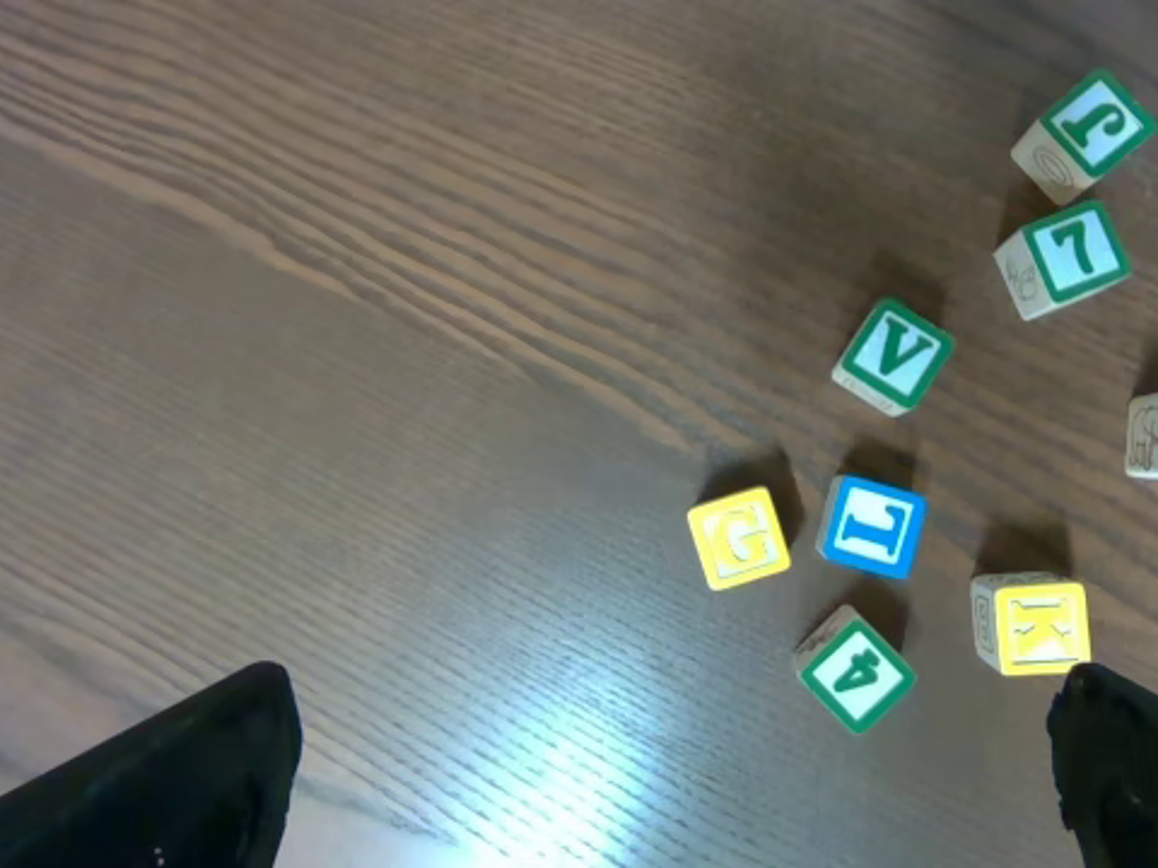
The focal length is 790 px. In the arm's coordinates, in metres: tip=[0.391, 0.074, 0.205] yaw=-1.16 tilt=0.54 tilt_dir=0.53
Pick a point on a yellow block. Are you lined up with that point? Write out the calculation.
Yellow block: at (734, 522)
Going straight down, the gripper lands at: (698, 570)
Offset right in the image ≈ 0.013 m
Offset up in the image ≈ 0.017 m
Image right, in the arm's axes = (cos(yaw), sin(yaw)) = (cos(-1.16), sin(-1.16)) = (0.399, -0.917)
Image up, in the arm's axes = (-sin(yaw), cos(yaw)) = (0.917, 0.399)
Move = offset right × image right + offset up × image up = 0.013 × (0.399, -0.917) + 0.017 × (0.917, 0.399) = (0.021, -0.005) m
Target = tip + move = (0.391, 0.074) + (0.021, -0.005) = (0.412, 0.069) m
Distance to move = √(0.021² + (-0.005)²) = 0.022 m
Lined up (within 0.02 m)? 0.022 ≥ 0.02, so no
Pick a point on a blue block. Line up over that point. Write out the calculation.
Blue block: at (872, 522)
Going straight down, the gripper lands at: (698, 570)
Offset right in the image ≈ 0.060 m
Offset up in the image ≈ 0.018 m
Image right, in the arm's axes = (cos(yaw), sin(yaw)) = (cos(-1.16), sin(-1.16)) = (0.399, -0.917)
Image up, in the arm's axes = (-sin(yaw), cos(yaw)) = (0.917, 0.399)
Move = offset right × image right + offset up × image up = 0.060 × (0.399, -0.917) + 0.018 × (0.917, 0.399) = (0.040, -0.048) m
Target = tip + move = (0.391, 0.074) + (0.040, -0.048) = (0.431, 0.026) m
Distance to move = √(0.040² + (-0.048)²) = 0.062 m
Lined up already (within 0.02 m)? 0.062 ≥ 0.02, so no
